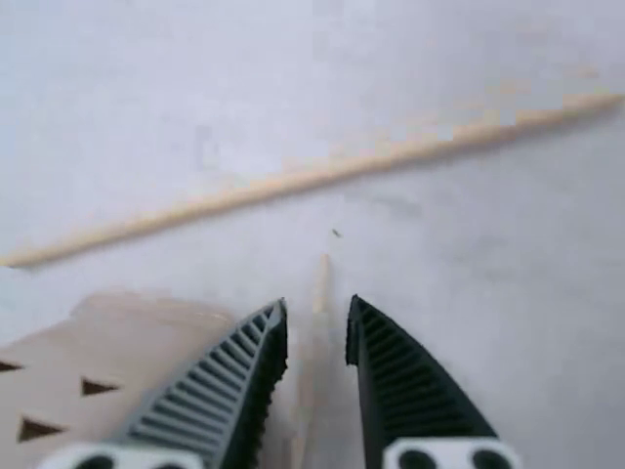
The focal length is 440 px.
1. I'm wondering how far the blurred pale stick at column 323, row 291 is from the spot at column 413, row 231.
3.2 centimetres
2. Please estimate how far the spot at column 167, row 68 lies from the spot at column 266, row 329.
7.6 centimetres
3. The blurred pale stick at column 323, row 291 — depth?
13.0 centimetres
4. Need depth of the spot at column 167, row 68 from the camera.
12.2 centimetres
5. How far would I have to move to get from the spot at column 440, row 41 to the spot at column 228, row 231 in a straight line?
7.6 centimetres
